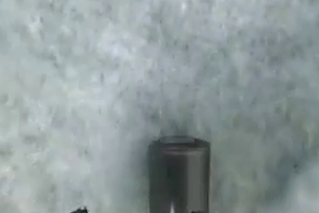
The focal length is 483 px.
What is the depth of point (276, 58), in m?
0.145
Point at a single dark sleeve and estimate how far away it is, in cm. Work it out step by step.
Location: (177, 188)
Opposite edges: (150, 198), (209, 198)
Apparent size = 209 - 150 = 59 px
Actual size ~ 1.8 cm
Distance = focal length * actual size / apparent size = 483 * 1.8 / 59 = 14.7 cm
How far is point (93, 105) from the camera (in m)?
0.146
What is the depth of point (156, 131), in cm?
14.9
